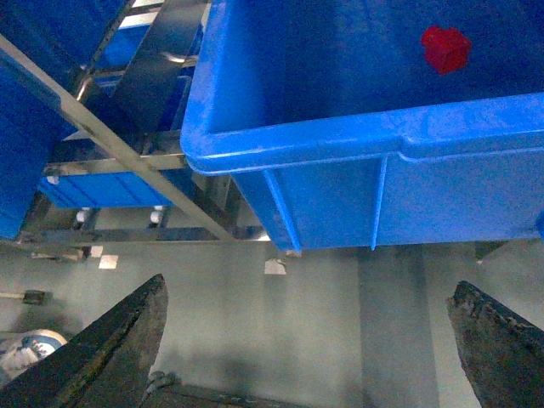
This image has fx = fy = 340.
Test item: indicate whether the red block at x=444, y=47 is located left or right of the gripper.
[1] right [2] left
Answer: [1] right
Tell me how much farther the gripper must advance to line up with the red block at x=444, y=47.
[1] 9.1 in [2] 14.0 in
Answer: [2] 14.0 in
